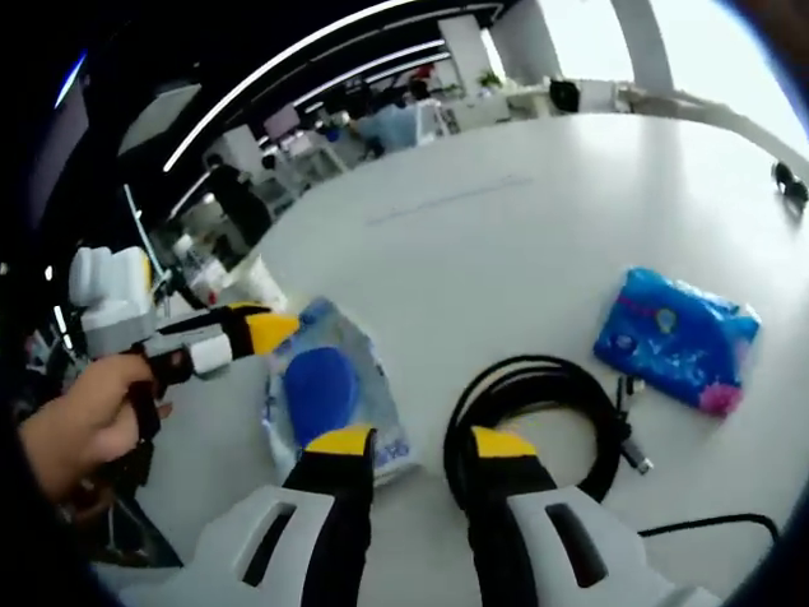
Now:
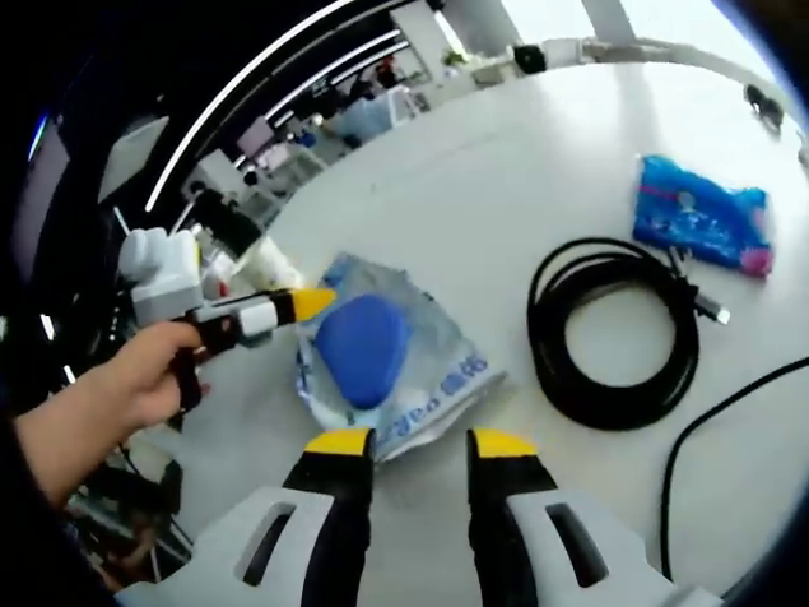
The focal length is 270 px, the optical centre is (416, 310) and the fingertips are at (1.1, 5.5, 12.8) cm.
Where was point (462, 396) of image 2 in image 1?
[382, 472]
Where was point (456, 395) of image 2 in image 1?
[379, 470]
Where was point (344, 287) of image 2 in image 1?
[315, 333]
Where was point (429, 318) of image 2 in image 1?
[376, 391]
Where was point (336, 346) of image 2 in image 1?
[298, 388]
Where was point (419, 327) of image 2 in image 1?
[366, 397]
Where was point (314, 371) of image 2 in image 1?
[278, 404]
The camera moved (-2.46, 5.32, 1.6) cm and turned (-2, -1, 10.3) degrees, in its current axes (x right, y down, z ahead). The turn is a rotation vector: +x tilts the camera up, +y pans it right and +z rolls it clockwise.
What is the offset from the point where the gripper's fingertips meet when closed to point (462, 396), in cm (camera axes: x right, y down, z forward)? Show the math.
Match in image 1: (382, 472)
Lens distortion: too large to triangulate
Estimated depth: about 13.1 cm
Right of the camera: about 2.3 cm
Down from the camera: about 4.4 cm
From the fingertips = (right, down, depth) - fingertips = (2.3, 4.4, 13.1) - (1.1, 5.5, 12.8) = (1.2, -1.1, 0.3) cm
Between the fingers? maybe
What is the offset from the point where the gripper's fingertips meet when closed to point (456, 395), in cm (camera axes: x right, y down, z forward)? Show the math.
Match in image 1: (379, 470)
Lens distortion: too large to triangulate
Estimated depth: about 13.3 cm
Right of the camera: about 2.1 cm
Down from the camera: about 4.4 cm
From the fingertips = (right, down, depth) - fingertips = (2.1, 4.4, 13.3) - (1.1, 5.5, 12.8) = (1.0, -1.1, 0.5) cm
Between the fingers? maybe
